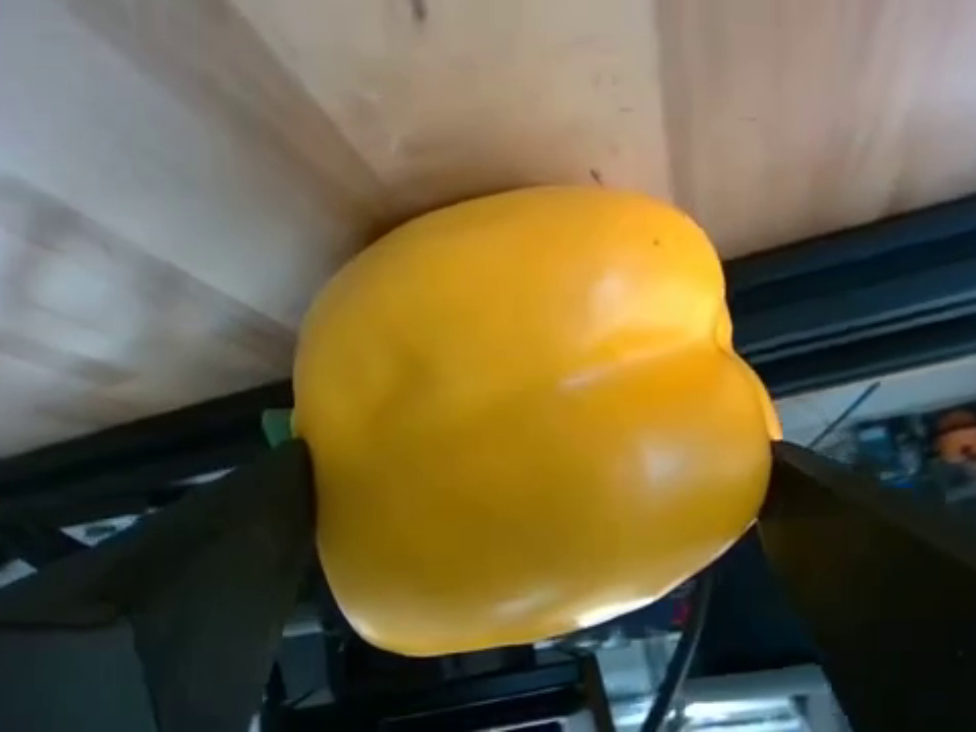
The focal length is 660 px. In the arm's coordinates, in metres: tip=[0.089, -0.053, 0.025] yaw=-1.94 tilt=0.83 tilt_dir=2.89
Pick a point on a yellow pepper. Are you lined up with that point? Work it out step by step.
Yellow pepper: pixel (529, 415)
Going straight down, the gripper lands at: (518, 246)
Offset right in the picture ≈ -0.004 m
Offset up in the picture ≈ 0.025 m, after correcting for the viewing angle (in raw pixels, the point is below the landing spot)
Picture right, in the arm's axes = (cos(yaw), sin(yaw)) = (cos(-1.94), sin(-1.94)) = (-0.361, -0.933)
Picture up, in the arm's axes = (-sin(yaw), cos(yaw)) = (0.933, -0.361)
Move = offset right * picture right + offset up * picture up = -0.004 * (-0.361, -0.933) + 0.025 * (0.933, -0.361) = (0.025, -0.005) m
New position = tip + move = (0.089, -0.053) + (0.025, -0.005) = (0.114, -0.058) m
Distance to move = sqrt(0.025^2 + (-0.005)^2) = 0.025 m
Lined up (within 0.02 m)? 0.025 >= 0.02, so no
